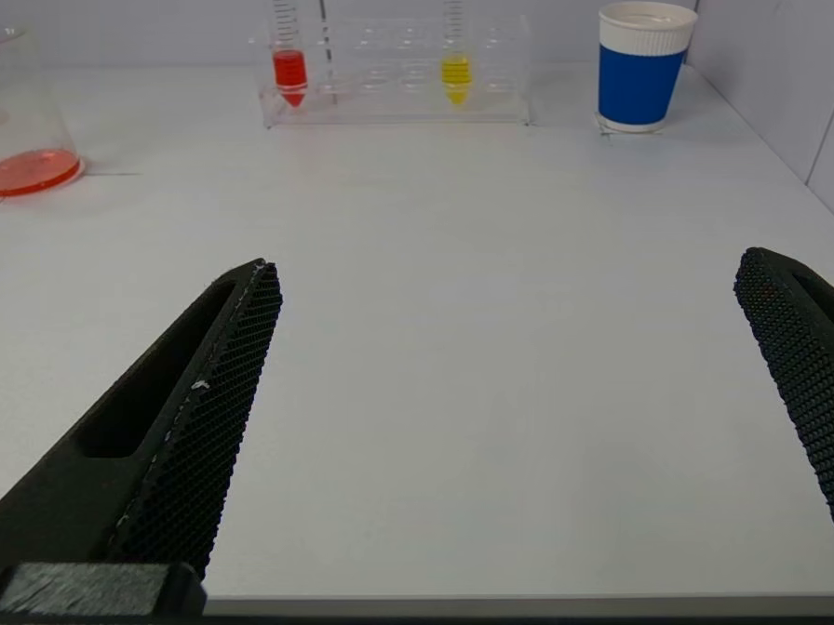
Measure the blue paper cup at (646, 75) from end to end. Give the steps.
True span ≈ 11.1 cm
Edges: (646, 131), (648, 2)
Span in pixels = √((648 − 646)² + (131 − 2)²) = 129 px
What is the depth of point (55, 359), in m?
0.305
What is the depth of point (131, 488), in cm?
7.2
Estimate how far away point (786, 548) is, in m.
0.222
